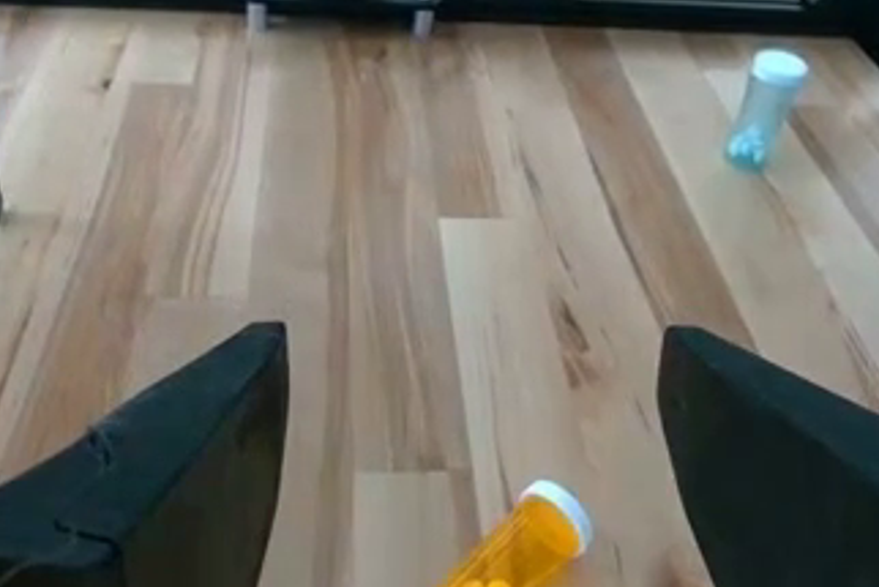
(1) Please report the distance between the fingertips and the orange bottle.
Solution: 0.200 metres
